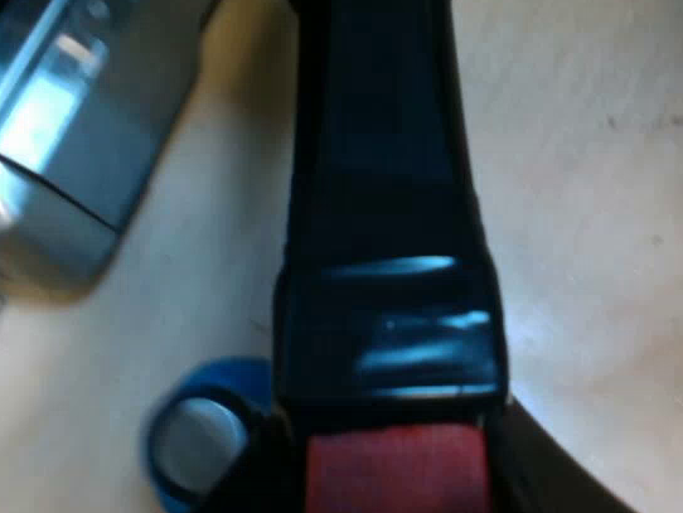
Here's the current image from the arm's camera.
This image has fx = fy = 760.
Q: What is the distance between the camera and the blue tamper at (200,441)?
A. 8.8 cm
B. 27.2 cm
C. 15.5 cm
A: C
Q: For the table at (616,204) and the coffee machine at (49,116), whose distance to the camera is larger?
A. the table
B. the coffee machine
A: A
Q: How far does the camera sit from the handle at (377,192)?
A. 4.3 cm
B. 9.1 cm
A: B
